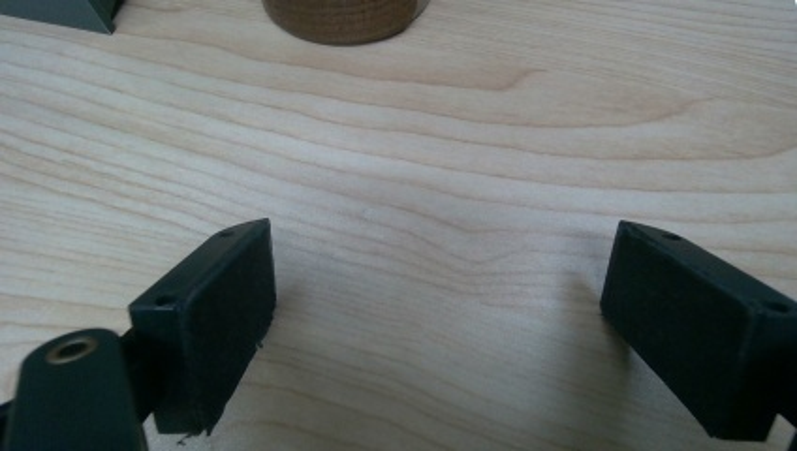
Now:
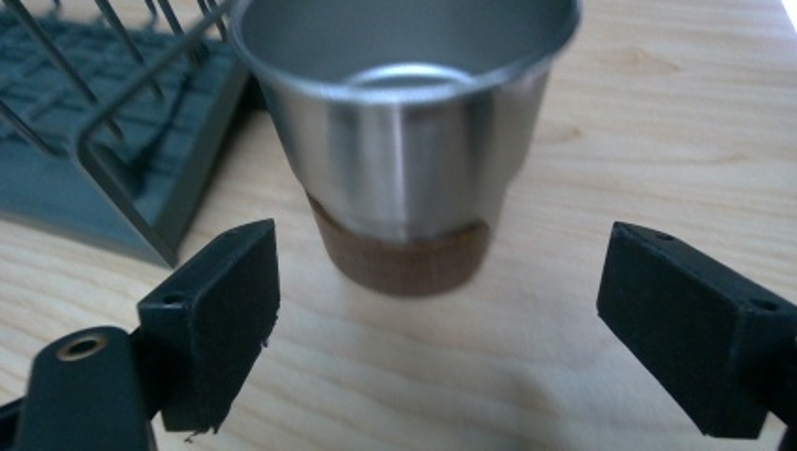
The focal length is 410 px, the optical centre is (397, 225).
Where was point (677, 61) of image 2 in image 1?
out of view
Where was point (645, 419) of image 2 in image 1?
[556, 123]
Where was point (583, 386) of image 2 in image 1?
[504, 102]
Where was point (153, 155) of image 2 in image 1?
out of view
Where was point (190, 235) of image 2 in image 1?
[126, 7]
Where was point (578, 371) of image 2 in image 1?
[500, 93]
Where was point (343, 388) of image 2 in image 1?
[284, 112]
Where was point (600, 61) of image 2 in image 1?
out of view
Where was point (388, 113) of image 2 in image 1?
out of view
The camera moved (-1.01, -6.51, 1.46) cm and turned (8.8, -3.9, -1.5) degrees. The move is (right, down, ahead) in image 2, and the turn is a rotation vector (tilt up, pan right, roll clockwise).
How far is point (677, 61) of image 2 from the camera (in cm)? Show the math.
Same point in image 1: out of view, so can't triangulate
Depth ~ 21.2 cm
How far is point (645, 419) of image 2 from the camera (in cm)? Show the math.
Same point in image 1: (556, 123)
Lens distortion: small
With the camera's turn undone = (556, 123) rotated by (-8.8, 3.9, 1.5) degrees = (586, 190)
Disparity in y = 190 - 419 = -229 px
Pixels from centre = 190 - 225 = -35 px
Depth = (focal length * move down - pixels from centre * move ahead) / disparity = (410 * (-6.51) - (-35) * 1.46) / (-229) = (-2669.1 - (-51.1)) / (-229) = -2618 / (-229) = 11.4 cm
